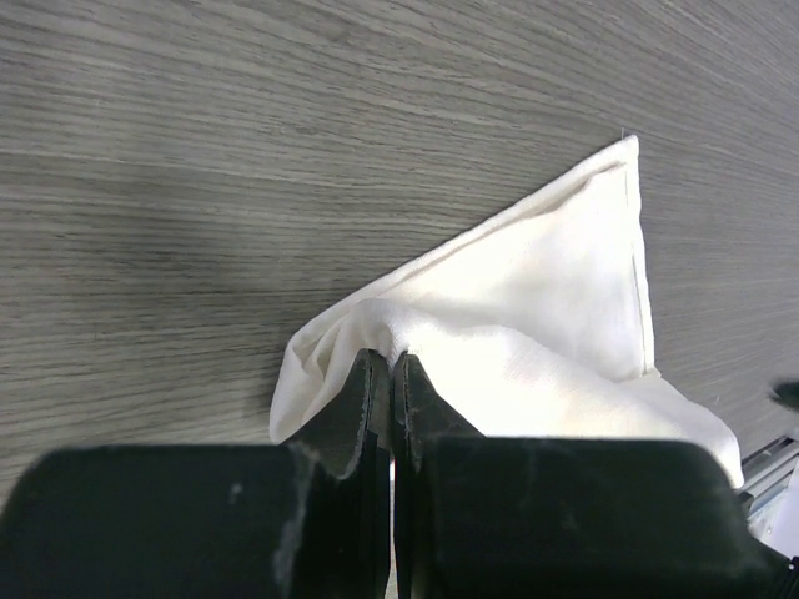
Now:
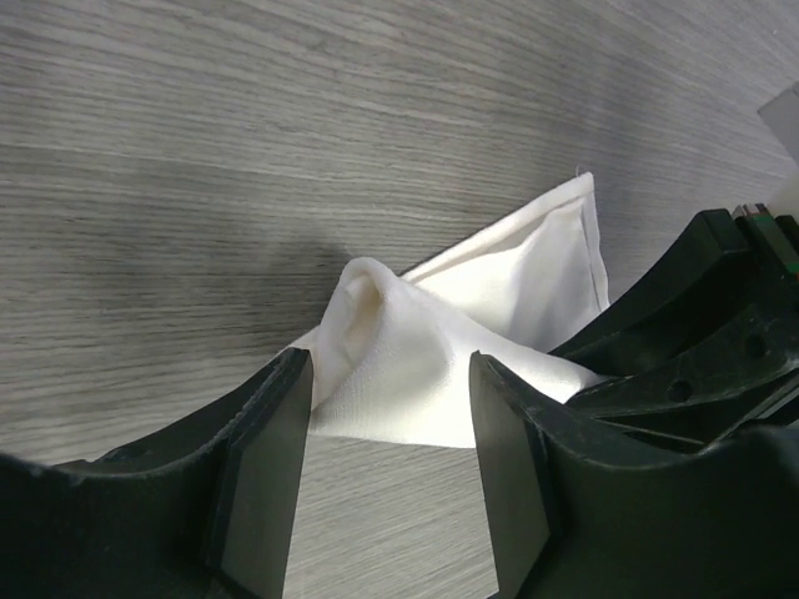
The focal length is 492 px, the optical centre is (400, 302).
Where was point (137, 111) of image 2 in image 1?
[137, 111]
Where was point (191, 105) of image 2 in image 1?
[198, 104]
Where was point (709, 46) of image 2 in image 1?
[747, 40]
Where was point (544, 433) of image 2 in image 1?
on the gripper
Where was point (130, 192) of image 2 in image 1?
[128, 203]
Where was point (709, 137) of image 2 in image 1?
[739, 137]
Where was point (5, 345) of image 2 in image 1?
out of view
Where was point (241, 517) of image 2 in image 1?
on the gripper
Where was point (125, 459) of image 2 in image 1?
on the gripper
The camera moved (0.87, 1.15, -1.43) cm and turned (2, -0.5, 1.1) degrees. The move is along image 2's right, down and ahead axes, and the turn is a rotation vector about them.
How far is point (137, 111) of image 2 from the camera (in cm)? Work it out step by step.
Match in image 1: (137, 111)
Lens distortion: small
With the camera's turn undone = (137, 111) rotated by (-2, 0.5, -1.1) degrees = (142, 136)
Disparity in y = 136 − 111 = 25 px
Pixels from centre = 136 − 302 = -166 px
Depth = (focal length × move down − pixels from centre × move ahead) / disparity = (492 × 1.15 − (-166) × (-1.43)) / 25 = (565.8 − 237.38) / 25 = 328.42 / 25 = 13.1 cm
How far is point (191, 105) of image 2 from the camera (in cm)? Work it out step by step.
Match in image 1: (198, 104)
Lens distortion: small
With the camera's turn undone = (198, 104) rotated by (-2, 0.5, -1.1) degrees = (202, 128)
Disparity in y = 128 − 105 = 23 px
Pixels from centre = 128 − 302 = -174 px
Depth = (focal length × move down − pixels from centre × move ahead) / disparity = (492 × 1.15 − (-174) × (-1.43)) / 23 = (565.8 − 248.82) / 23 = 316.98 / 23 = 13.8 cm
